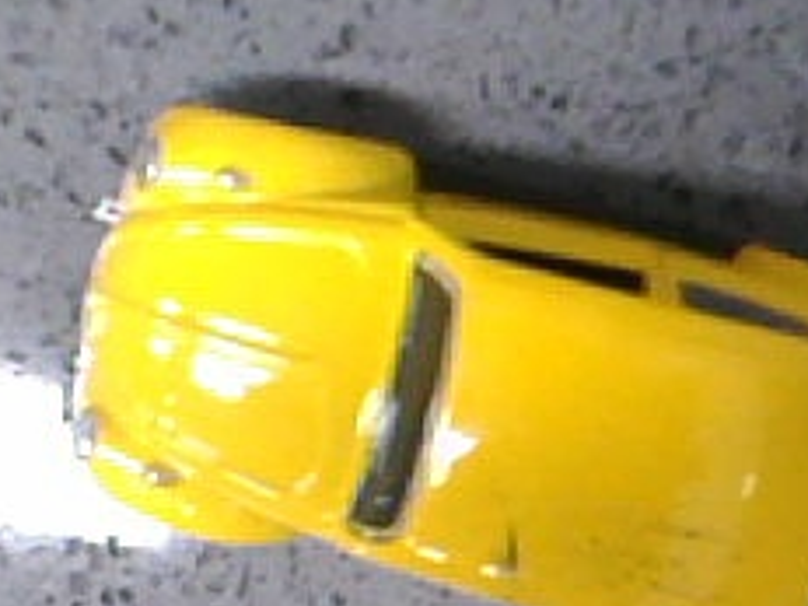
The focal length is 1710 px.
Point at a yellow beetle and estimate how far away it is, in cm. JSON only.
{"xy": [764, 464], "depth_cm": 17.2}
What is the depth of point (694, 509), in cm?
17.1
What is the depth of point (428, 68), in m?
0.202
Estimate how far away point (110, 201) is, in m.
0.198
